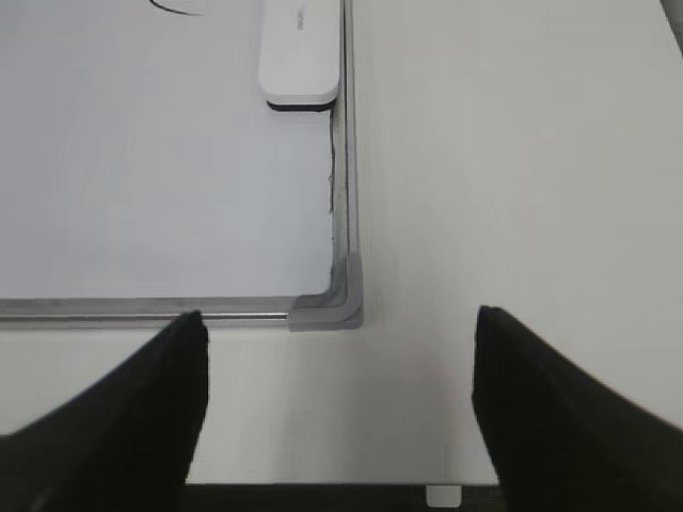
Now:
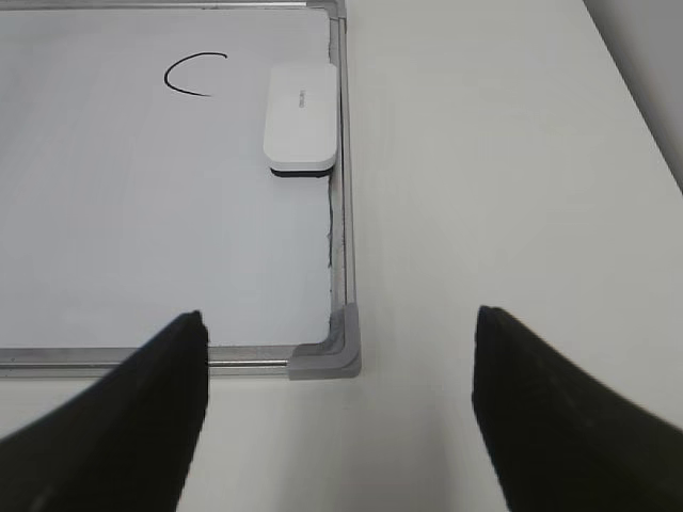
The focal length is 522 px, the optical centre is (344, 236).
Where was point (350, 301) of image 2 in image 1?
[353, 250]
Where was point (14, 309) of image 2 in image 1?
[3, 257]
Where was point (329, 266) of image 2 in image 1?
[330, 211]
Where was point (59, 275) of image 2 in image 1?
[47, 221]
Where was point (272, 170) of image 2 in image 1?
[269, 103]
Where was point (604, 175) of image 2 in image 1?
[631, 107]
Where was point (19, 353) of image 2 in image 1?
[12, 304]
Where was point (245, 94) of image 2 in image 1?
[238, 13]
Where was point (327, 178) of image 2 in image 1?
[328, 113]
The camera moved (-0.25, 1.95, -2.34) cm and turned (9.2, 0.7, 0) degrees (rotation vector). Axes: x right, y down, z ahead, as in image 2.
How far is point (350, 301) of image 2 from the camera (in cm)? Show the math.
In image 1: (353, 250)
Lens distortion: small
Corrected for the turn = (353, 250) rotated by (-9.2, -0.7, 0) degrees = (347, 335)
Shift in y = 335 - 301 = 34 px
Pixels from centre = 335 - 236 = 99 px
Depth = (focal length · move down - pixels from centre · move ahead) / shift = (522 · 1.95 - 99 · (-2.34)) / 34 = (1017.9 - (-231.66)) / 34 = 1249.56 / 34 = 36.8 cm
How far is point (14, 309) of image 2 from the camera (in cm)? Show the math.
In image 1: (3, 257)
Lens distortion: small
Corrected for the turn = (3, 257) rotated by (-9.2, -0.7, 0) degrees = (-13, 343)
Shift in y = 343 - 309 = 34 px
Pixels from centre = 343 - 236 = 107 px
Depth = (focal length · move down - pixels from centre · move ahead) / shift = (522 · 1.95 - 107 · (-2.34)) / 34 = (1017.9 - (-250.38)) / 34 = 1268.28 / 34 = 37.3 cm
